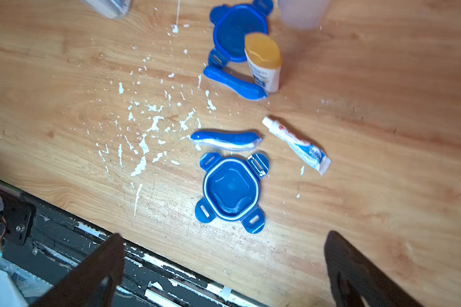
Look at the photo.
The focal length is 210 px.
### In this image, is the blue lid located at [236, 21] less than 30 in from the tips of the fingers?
Yes.

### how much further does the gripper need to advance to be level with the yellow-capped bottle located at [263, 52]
145 mm.

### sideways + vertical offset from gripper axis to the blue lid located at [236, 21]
15 mm to the right, 80 mm up.

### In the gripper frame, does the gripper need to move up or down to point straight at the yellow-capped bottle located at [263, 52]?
Up.

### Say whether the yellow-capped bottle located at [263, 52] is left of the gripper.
No.

